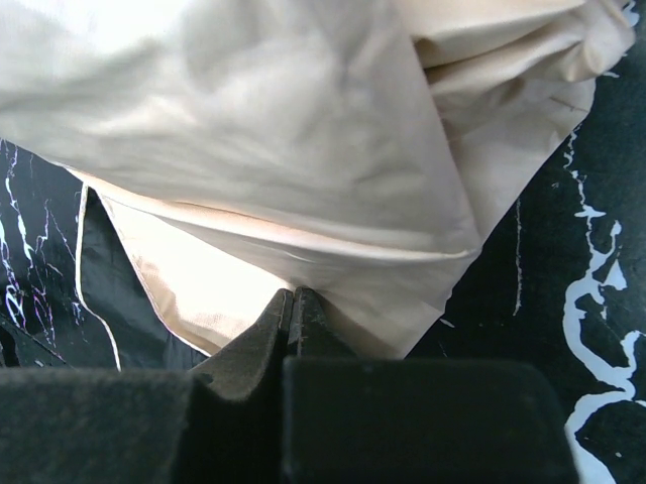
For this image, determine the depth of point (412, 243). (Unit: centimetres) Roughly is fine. about 12 centimetres
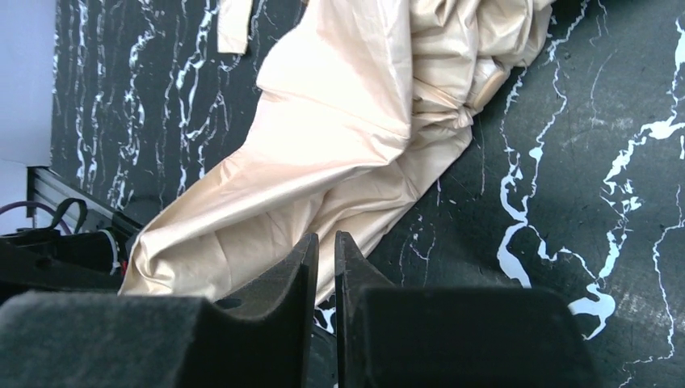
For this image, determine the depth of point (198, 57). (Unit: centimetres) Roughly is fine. about 37 centimetres
